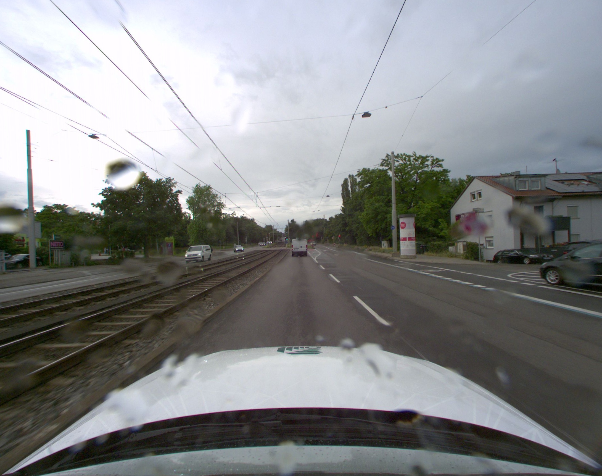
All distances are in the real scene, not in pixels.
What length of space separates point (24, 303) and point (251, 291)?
7.34 metres

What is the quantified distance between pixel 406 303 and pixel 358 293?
5.97 ft

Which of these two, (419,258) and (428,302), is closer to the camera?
(428,302)

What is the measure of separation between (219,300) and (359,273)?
8.80 meters

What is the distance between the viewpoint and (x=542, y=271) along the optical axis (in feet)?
33.5

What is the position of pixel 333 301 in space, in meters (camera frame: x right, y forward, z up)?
(0.90, 7.60, -1.78)

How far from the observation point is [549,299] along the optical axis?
740 centimetres

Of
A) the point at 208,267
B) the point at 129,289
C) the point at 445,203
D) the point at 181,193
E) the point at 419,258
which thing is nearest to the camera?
the point at 129,289

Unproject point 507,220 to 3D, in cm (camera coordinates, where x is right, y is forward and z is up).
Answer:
(2024, 2681, 168)

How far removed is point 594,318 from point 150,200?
123ft

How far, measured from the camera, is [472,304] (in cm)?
699

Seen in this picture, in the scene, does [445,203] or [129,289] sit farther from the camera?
[445,203]

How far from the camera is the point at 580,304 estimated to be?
265 inches

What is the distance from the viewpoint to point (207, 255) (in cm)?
3196

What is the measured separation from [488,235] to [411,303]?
92.3 feet

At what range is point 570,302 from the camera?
23.2ft

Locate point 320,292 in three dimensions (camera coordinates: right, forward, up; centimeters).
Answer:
(63, 899, -183)

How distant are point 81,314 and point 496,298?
36.9ft

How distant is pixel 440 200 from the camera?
129 ft

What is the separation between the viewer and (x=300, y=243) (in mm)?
33828

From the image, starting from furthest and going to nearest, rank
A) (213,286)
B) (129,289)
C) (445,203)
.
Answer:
(445,203) → (213,286) → (129,289)

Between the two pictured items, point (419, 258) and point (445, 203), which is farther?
point (445, 203)

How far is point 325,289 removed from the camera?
951cm
